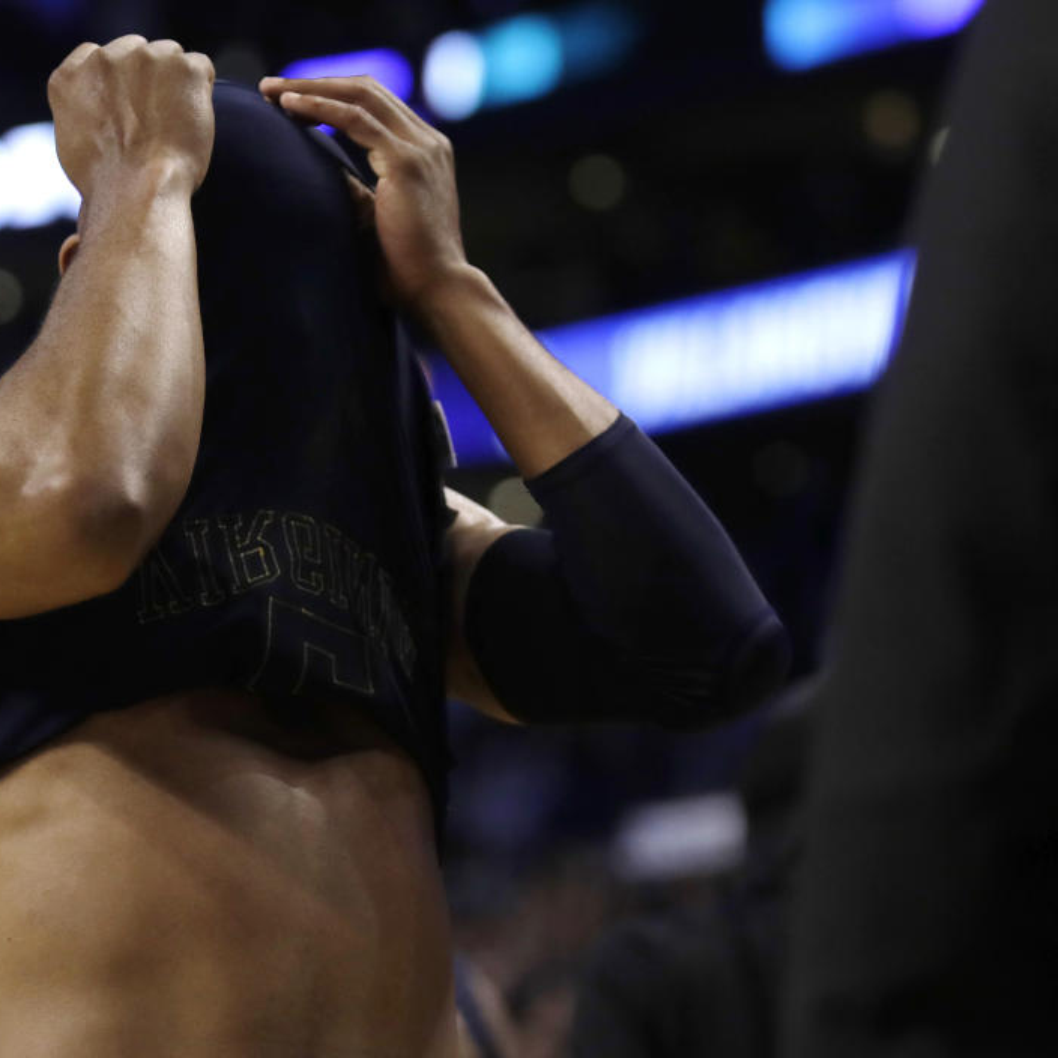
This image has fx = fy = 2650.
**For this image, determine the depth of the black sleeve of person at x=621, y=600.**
182.9cm

